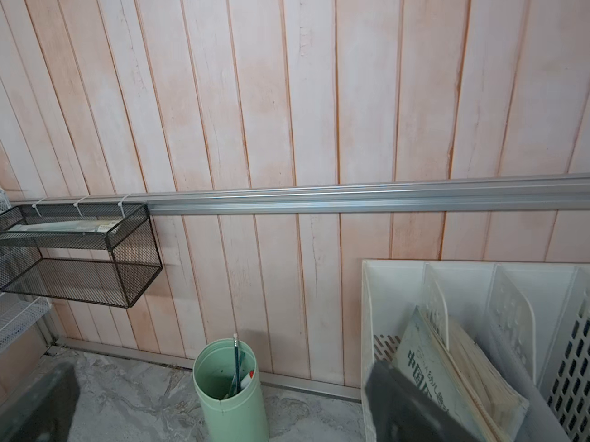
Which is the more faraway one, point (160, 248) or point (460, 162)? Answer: Point (160, 248).
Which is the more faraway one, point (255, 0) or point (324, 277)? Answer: Point (324, 277).
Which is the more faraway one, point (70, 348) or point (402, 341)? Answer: Point (70, 348).
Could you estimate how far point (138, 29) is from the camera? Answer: Around 40.7 cm.
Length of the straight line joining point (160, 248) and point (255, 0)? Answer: Around 43.7 cm.
